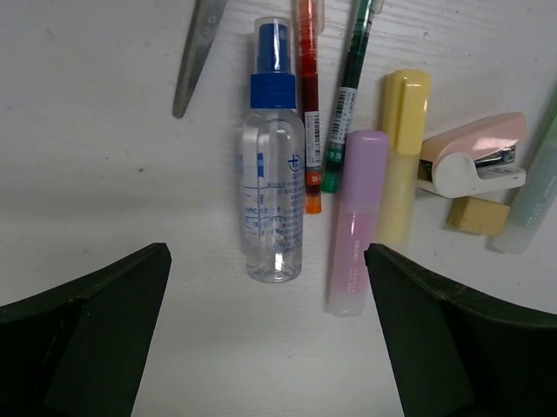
### Is my end effector aligned on the red pen seen at [310, 23] inside 4 cm?
A) Yes B) No
B)

### how far left or right do the fingers have to go to be in line with the yellowish block seen at [479, 216]
A) 13.2 cm left B) 13.2 cm right
B)

### Fingertips to the green pen seen at [335, 152]: how far?
A) 4.0 cm B) 7.4 cm C) 13.8 cm
B)

### Based on this wrist cam shot, is the white-pink stapler seen at [463, 161] left of where the TCP is now?
A) No B) Yes
A)

### How far forward is the red pen seen at [310, 23], measured from the fingertips along where the gripper points?
A) 4.4 cm B) 14.9 cm C) 6.6 cm D) 10.0 cm
D)

